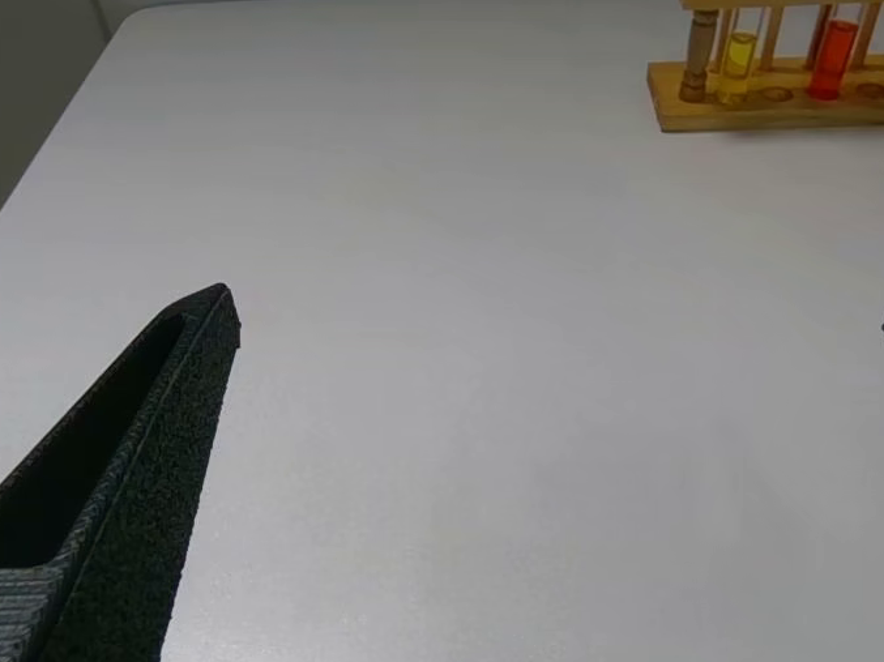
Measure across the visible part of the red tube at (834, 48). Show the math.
Actual size: about 4.6 cm
Endpoints: (820, 99), (843, 20)
Size in the image = sqrt((843 - 820)^2 + (99 - 20)^2) = 82 px
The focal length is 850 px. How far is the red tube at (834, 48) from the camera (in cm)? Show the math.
Distance = focal length * actual size / size in the image = 850 * 4.6 / 82 = 47.7 cm
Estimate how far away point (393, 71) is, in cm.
56.2
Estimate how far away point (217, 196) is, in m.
0.476
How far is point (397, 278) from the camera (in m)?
0.422
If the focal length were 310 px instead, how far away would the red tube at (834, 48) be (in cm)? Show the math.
Distance = focal length * actual size / size in the image = 310 * 4.6 / 82 = 17.4 cm
